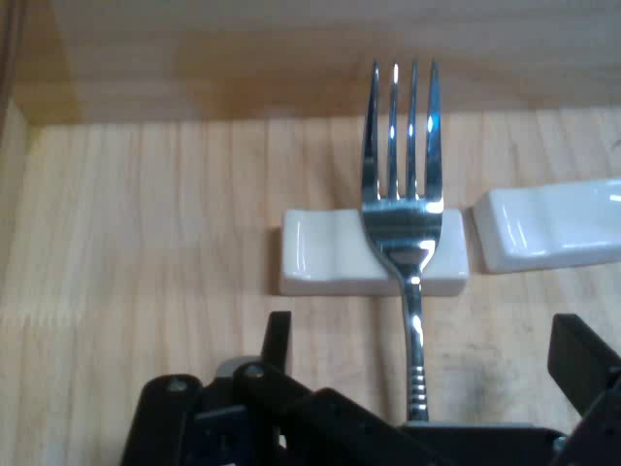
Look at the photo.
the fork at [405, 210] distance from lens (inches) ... 9.2
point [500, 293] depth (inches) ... 9.6
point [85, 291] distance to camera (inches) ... 9.5
